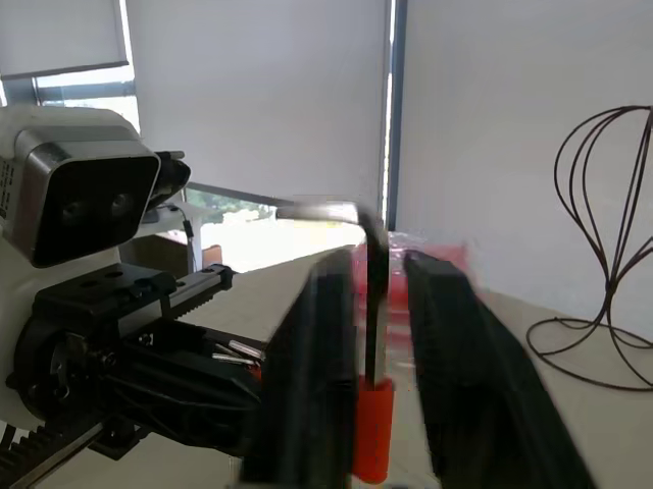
I'm trying to tell which is farther from the camera, pixel <591, 37> or pixel <39, 386>. Answer: pixel <591, 37>
I'm trying to tell which is farther from the camera, pixel <412, 263> or pixel <530, 192>. Answer: pixel <530, 192>
I'm trying to tell which is farther from the camera, pixel <127, 341> or pixel <458, 128>. Answer: pixel <458, 128>
